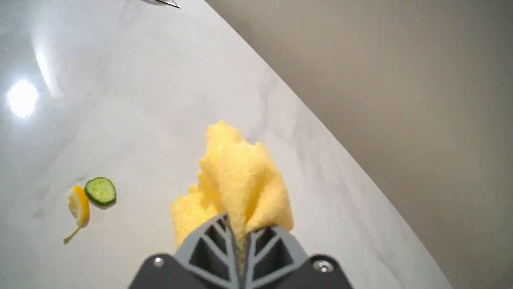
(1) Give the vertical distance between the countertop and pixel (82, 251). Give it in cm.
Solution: 0.0
